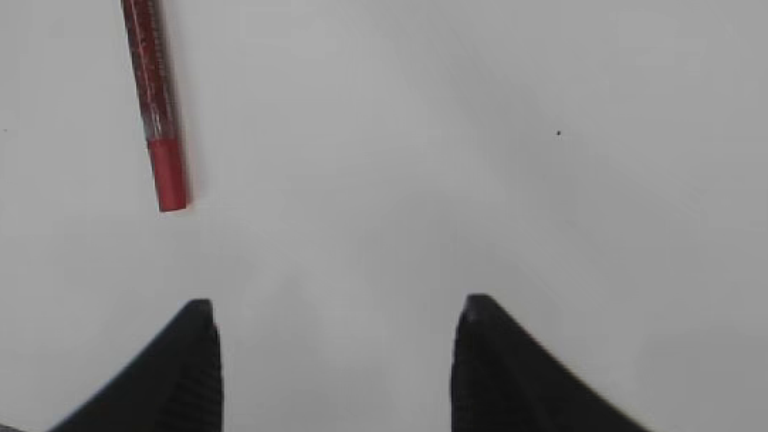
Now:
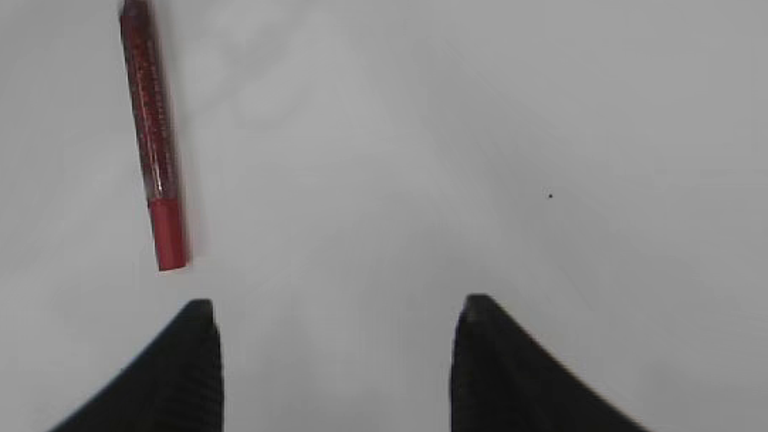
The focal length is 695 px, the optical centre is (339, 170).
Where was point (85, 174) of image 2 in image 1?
[83, 114]
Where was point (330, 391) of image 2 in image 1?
[333, 332]
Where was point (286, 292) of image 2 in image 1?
[288, 233]
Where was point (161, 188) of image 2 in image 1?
[160, 128]
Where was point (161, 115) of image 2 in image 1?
[158, 52]
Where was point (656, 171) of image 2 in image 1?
[670, 106]
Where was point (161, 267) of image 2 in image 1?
[161, 208]
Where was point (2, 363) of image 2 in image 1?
[4, 305]
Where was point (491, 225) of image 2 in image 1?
[499, 164]
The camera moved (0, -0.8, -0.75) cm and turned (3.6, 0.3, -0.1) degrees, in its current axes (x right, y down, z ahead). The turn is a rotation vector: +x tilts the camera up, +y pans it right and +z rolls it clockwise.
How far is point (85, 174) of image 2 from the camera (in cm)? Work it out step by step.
Same point in image 1: (83, 114)
Lens distortion: small
Without the rotation = (83, 114) rotated by (-3.6, -0.3, 0.1) degrees = (80, 157)
Disparity in y = 157 − 174 = -17 px
Pixels from centre = 157 − 170 = -13 px
Depth = (focal length × move down − pixels from centre × move ahead) / disparity = (695 × (-0.8) − (-13) × (-0.75)) / (-17) = (-556 − 9.75) / (-17) = -565.75 / (-17) = 33.3 cm
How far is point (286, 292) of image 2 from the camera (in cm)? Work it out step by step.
Same point in image 1: (288, 233)
Lens distortion: small
Without the rotation = (288, 233) rotated by (-3.6, -0.3, 0.1) degrees = (284, 277)
Disparity in y = 277 − 292 = -15 px
Pixels from centre = 277 − 170 = 107 px
Depth = (focal length × move down − pixels from centre × move ahead) / disparity = (695 × (-0.8) − 107 × (-0.75)) / (-15) = (-556 − (-80.25)) / (-15) = -475.75 / (-15) = 31.7 cm
